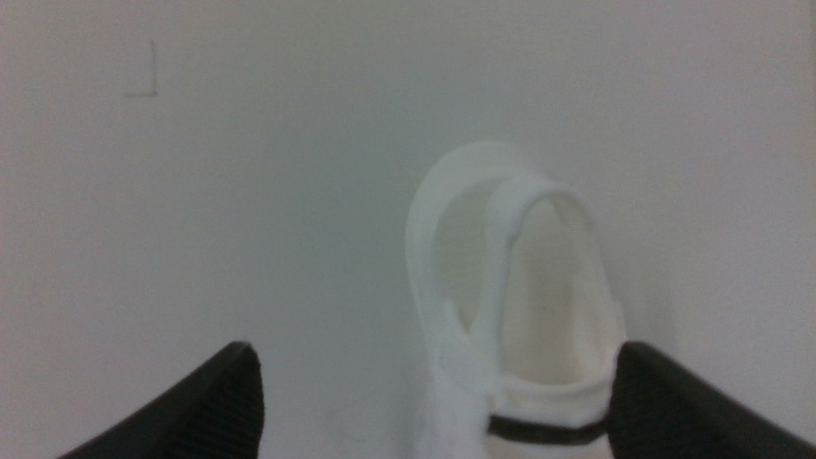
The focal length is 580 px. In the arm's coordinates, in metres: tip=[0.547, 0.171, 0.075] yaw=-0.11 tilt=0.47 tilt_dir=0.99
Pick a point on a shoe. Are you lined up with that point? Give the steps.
Shoe: at (515, 292)
Where the gripper would land: (386, 343)
Gap right in the image ≈ 0.041 m
Gap up in the image ≈ 0.016 m
Image right, in the arm's axes = (cos(yaw), sin(yaw)) = (cos(-0.11), sin(-0.11)) = (0.994, -0.110)
Image up, in the arm's axes = (-sin(yaw), cos(yaw)) = (0.110, 0.994)
Move = gap right * image right + gap up * image up = 0.041 * (0.994, -0.110) + 0.016 * (0.110, 0.994) = (0.043, 0.011) m
Target = tip + move = (0.547, 0.171) + (0.043, 0.011) = (0.590, 0.182) m
Distance to move = sqrt(0.043^2 + 0.011^2) = 0.044 m
Lined up (within 0.02 m)? 0.044 >= 0.02, so no
